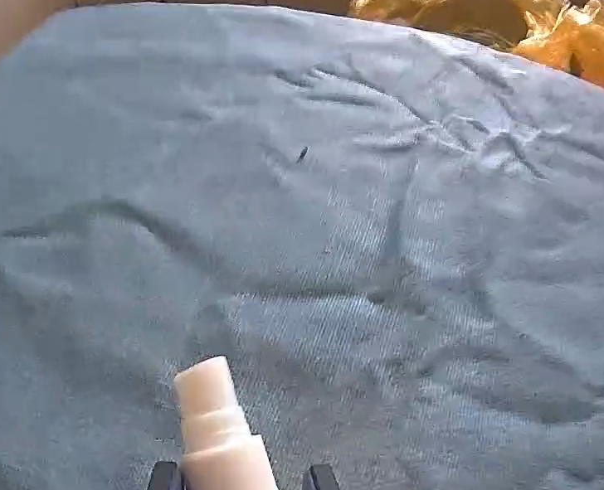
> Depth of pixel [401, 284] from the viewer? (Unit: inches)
8.0 inches
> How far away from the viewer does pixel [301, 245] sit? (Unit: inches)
8.5 inches
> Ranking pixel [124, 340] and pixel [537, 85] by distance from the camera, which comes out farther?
pixel [537, 85]
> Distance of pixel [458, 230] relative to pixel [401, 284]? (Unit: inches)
1.6 inches
